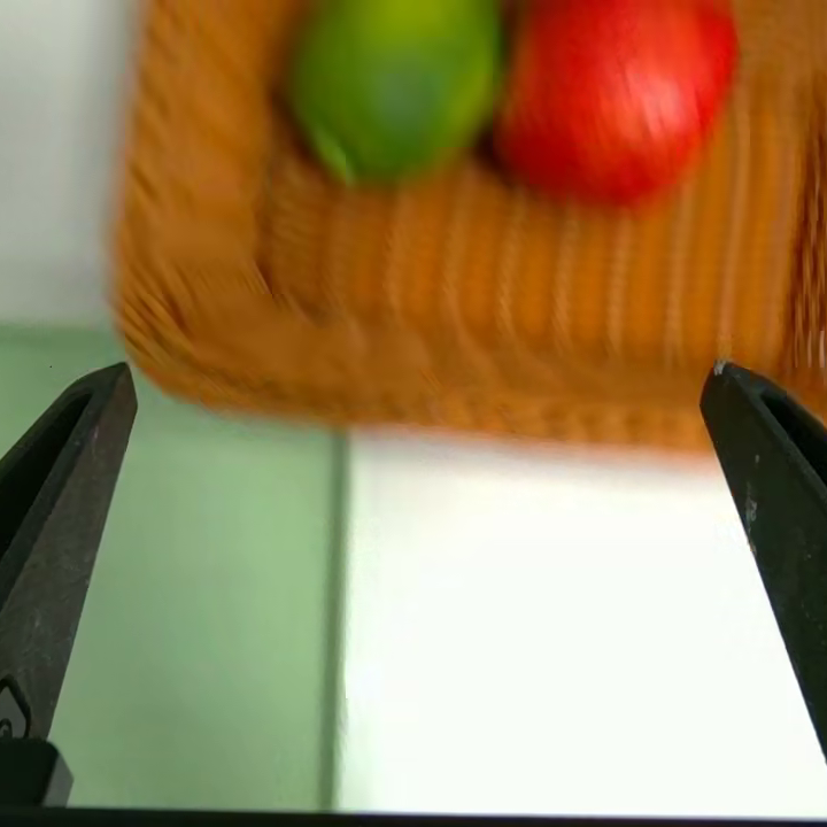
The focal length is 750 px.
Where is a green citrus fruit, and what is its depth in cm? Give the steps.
Pixel: (399, 59)
Opposite edges: (287, 91), (497, 91)
Span in pixels = 497 − 287 = 210 px
Real span ≈ 7.1 cm
Distance from the camera = focal length × real span ÷ span in pixels = 750 × 7.1 ÷ 210 = 25.4 cm
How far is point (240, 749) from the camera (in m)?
0.290
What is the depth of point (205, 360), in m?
0.210
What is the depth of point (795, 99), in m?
0.309
